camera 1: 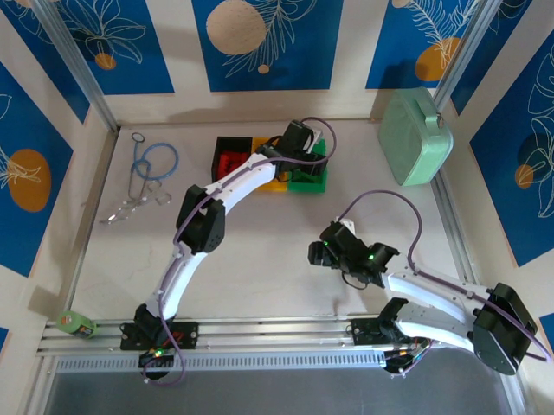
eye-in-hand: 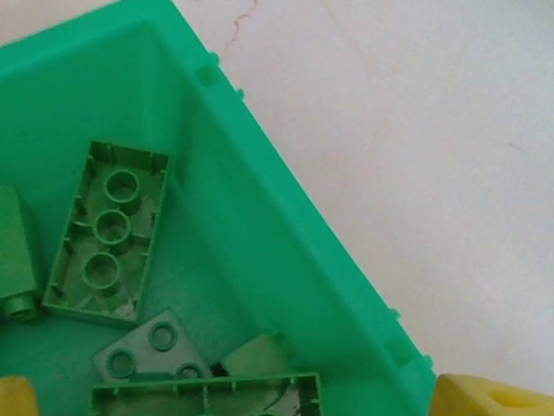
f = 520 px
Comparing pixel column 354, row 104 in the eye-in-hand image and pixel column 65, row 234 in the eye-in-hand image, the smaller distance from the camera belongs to pixel column 65, row 234 in the eye-in-hand image.
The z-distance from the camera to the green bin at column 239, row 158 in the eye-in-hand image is 14.4 centimeters.
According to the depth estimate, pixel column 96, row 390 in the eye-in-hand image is 13.8 centimeters from the camera.
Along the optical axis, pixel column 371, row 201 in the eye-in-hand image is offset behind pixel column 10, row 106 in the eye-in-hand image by 8.3 centimeters.
